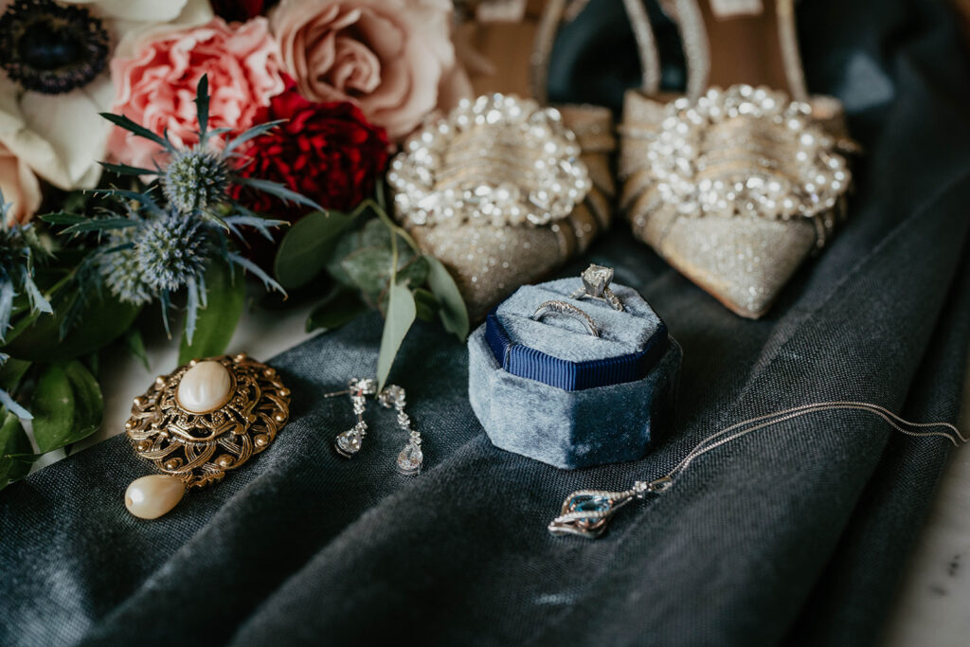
Need depth of the blue gemstone pendant at pixel column 599, row 509 from the camera. Answer: About 21.6 cm.
Need depth of the pink carnation from the camera. Answer: About 26.8 cm.
Need depth of the dangle diamond earring at pixel column 404, row 423 from the camera. Answer: About 25.1 cm.
Need depth of the octagonal ring box at pixel column 573, row 377 from the camera. Answer: About 21.1 cm.
Need depth of the spot at column 175, row 222 from the camera. Answer: About 24.6 cm.
Need depth of the spot at column 346, row 308 from the camera. Answer: About 29.3 cm.
Measure the straight-line distance from the spot at column 175, row 222 to the blue gemstone pendant at pixel column 599, row 509. Answer: About 14.0 cm.
